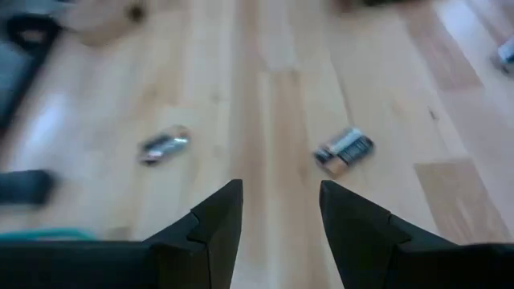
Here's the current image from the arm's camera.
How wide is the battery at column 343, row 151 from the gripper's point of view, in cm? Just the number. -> 3.0
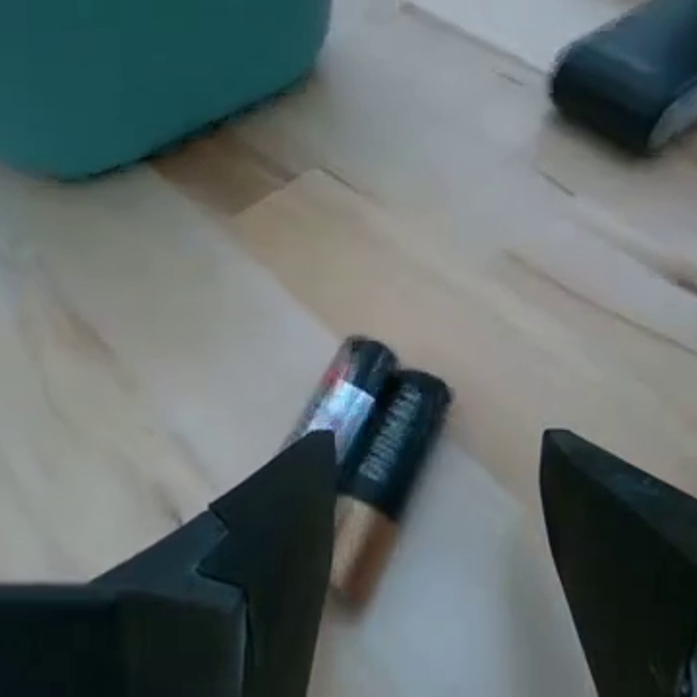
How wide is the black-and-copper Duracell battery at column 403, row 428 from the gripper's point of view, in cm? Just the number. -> 1.3
